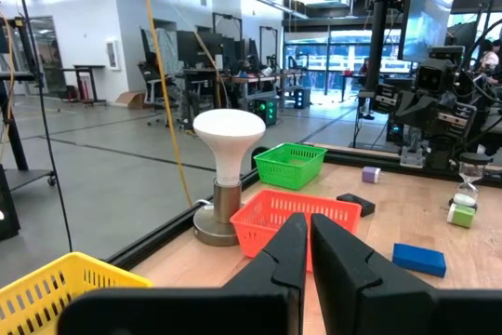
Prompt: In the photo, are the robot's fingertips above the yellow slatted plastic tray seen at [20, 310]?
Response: Yes.

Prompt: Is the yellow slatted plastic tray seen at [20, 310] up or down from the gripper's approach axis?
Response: Down.

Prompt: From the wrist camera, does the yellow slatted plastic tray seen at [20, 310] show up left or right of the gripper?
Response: Left.

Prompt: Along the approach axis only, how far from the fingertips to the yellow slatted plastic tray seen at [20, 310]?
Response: 11.1 cm.

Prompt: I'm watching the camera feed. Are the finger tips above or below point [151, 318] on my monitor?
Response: Above.

